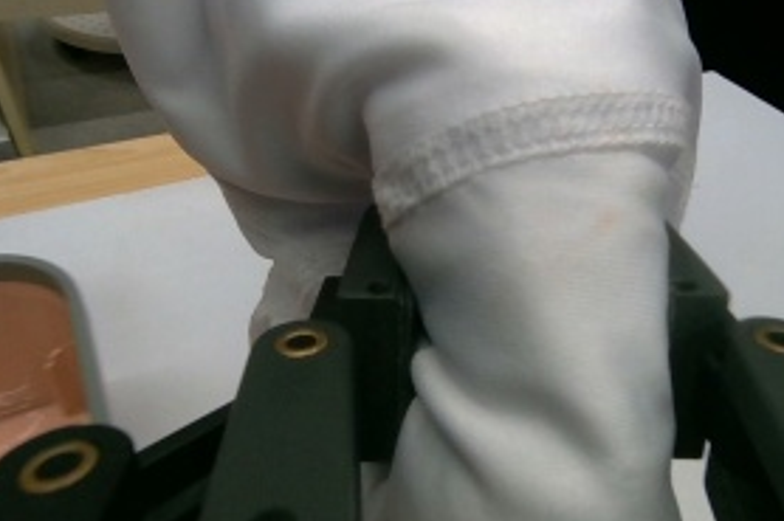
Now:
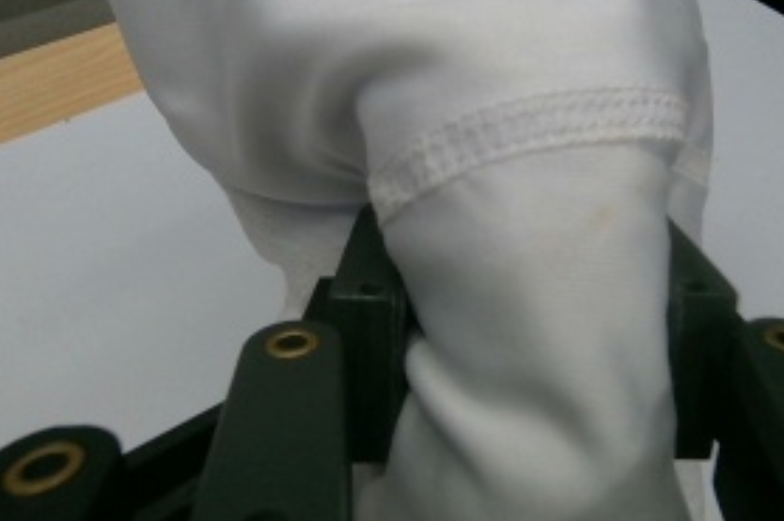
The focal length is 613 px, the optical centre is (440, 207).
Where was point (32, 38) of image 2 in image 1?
hidden
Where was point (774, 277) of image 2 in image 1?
out of view
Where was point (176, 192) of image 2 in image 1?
hidden
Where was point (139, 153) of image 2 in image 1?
hidden
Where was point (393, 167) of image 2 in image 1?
moved
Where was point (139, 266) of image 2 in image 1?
hidden
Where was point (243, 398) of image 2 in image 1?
on the gripper
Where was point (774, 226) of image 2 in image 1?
out of view
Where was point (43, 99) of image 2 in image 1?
hidden
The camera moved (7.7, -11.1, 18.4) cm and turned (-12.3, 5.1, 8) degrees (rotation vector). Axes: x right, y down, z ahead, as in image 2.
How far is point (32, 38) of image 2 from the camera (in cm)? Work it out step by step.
Same point in image 1: hidden, so can't triangulate
Depth ≈ 124.2 cm
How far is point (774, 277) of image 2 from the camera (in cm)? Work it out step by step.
Same point in image 1: out of view, so can't triangulate
Depth ≈ 26.3 cm
